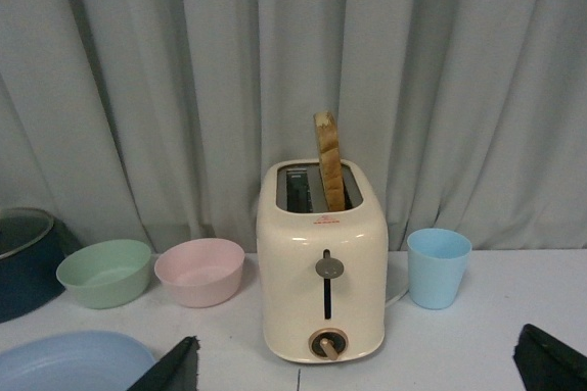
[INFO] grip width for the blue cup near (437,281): 6.2 cm.
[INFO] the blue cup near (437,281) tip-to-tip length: 9.8 cm.
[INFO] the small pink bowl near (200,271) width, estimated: 11.1 cm.
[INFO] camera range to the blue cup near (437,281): 46.8 cm.
